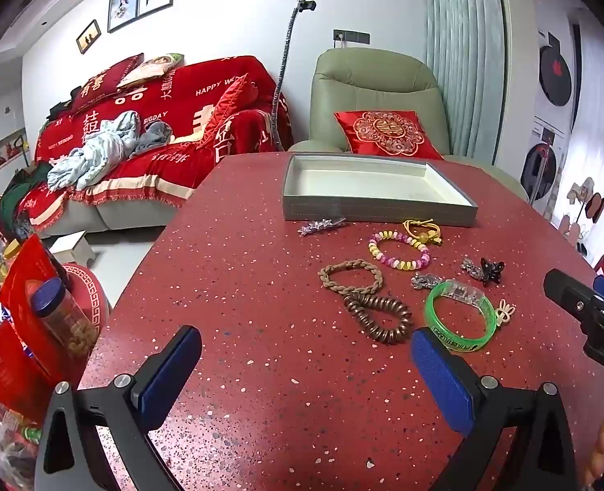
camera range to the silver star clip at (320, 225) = 0.308 meters
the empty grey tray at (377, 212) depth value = 0.319 meters
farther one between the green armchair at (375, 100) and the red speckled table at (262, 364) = the green armchair
